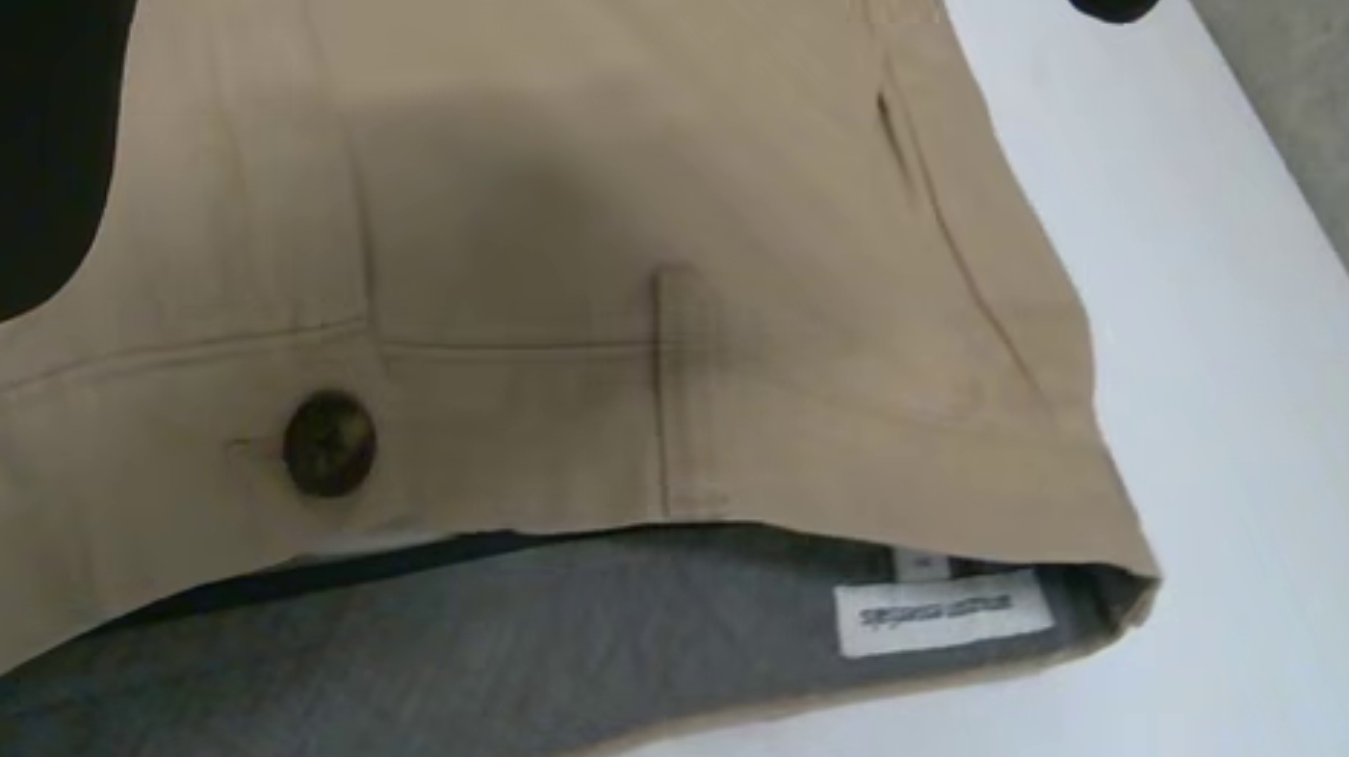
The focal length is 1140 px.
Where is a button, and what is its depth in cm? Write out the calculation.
Pixel: (330, 440)
Opposite edges: (330, 391), (330, 495)
Span in the image = 495 - 391 = 104 px
Physical span ≈ 2.1 cm
Depth = focal length * physical span / span in the image = 1140 * 2.1 / 104 = 23.0 cm
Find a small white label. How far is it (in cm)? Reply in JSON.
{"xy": [902, 616], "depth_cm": 29.5}
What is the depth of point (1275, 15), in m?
0.672
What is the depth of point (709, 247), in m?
0.311
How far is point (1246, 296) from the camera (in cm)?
53.8
